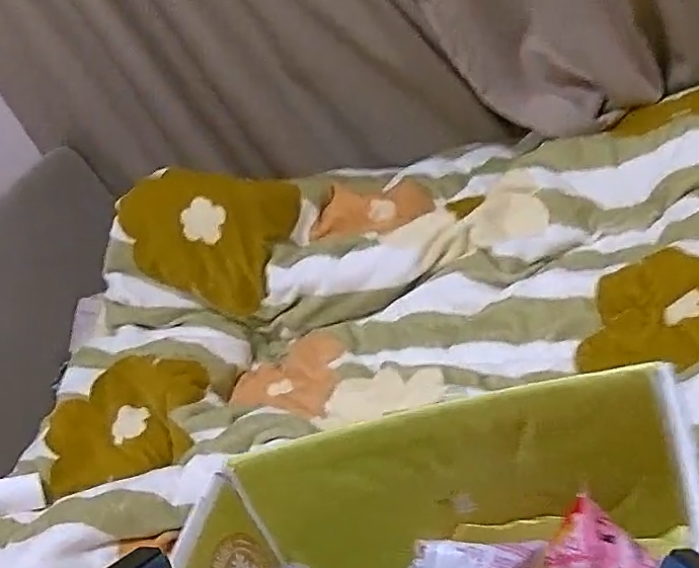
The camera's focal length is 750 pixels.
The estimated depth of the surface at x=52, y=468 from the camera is 100cm.
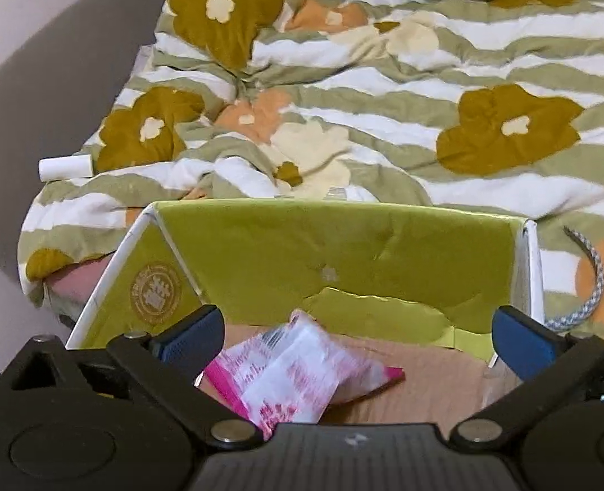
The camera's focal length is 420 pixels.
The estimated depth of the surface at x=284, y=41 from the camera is 90cm.
